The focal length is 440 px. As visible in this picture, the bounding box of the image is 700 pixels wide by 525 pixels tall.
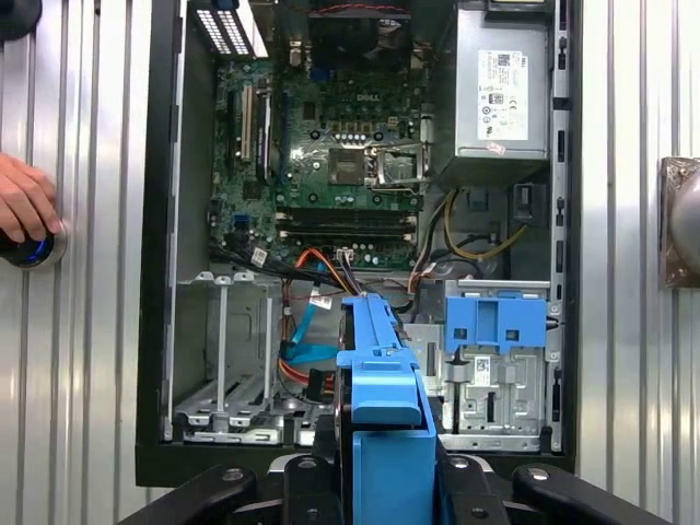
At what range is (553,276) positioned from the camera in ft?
1.166

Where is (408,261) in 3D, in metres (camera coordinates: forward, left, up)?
(0.506, -0.071, 0.006)

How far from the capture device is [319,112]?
0.511m

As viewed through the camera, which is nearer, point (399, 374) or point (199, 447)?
point (399, 374)

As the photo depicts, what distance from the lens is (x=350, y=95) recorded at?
511 mm

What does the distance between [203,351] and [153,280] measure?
0.571 feet

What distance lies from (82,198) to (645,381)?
0.725 m

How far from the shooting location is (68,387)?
20.70 inches

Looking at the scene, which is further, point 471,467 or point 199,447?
point 199,447

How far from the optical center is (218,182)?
50.6cm

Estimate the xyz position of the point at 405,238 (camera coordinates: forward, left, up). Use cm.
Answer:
(48.7, -6.5, 3.2)

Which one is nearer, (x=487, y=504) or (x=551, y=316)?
(x=487, y=504)

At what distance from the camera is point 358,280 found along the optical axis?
498 mm

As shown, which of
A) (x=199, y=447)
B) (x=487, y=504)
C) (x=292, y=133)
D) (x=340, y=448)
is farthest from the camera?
(x=292, y=133)

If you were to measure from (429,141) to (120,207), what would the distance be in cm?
38.1

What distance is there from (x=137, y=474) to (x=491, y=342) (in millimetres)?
308

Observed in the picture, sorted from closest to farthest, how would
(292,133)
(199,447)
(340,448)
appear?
(340,448) → (199,447) → (292,133)

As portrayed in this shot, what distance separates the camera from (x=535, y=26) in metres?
0.370

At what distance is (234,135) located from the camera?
507 mm

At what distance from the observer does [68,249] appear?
530 millimetres

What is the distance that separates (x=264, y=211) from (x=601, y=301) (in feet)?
1.379

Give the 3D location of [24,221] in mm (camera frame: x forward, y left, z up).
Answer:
(477, 359, 51)

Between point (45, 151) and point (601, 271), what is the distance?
70.1cm
